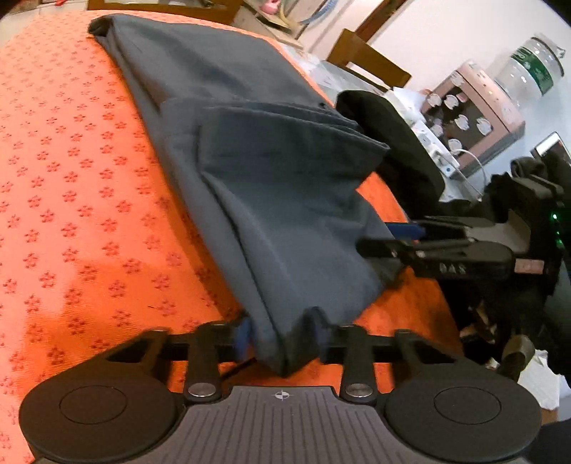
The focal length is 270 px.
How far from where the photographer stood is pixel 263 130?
0.16m

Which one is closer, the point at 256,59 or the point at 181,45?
the point at 181,45

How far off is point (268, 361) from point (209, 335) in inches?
2.10

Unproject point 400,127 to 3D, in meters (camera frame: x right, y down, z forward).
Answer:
(0.181, -0.184, 0.352)

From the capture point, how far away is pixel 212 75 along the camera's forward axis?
24.7 centimetres

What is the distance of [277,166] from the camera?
0.607ft

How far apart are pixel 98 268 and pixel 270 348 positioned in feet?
0.35

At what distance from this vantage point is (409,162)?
1.113 ft

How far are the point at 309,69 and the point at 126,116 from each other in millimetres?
434

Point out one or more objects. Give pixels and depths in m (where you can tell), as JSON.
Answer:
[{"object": "pink box", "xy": [475, 116], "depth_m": 0.595}, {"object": "clear water jug", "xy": [532, 67]}, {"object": "grey-blue trousers", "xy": [270, 199], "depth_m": 0.185}]

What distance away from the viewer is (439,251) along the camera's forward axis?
0.19 metres

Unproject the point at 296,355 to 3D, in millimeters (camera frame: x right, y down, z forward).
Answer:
(8, 60, 142)

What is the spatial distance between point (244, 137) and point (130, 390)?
0.15 metres

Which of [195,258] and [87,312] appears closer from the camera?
[87,312]

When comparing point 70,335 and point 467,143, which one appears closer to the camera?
point 70,335

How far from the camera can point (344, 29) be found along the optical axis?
1.956 feet

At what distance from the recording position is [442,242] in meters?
0.20

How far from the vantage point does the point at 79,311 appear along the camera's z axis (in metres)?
0.11
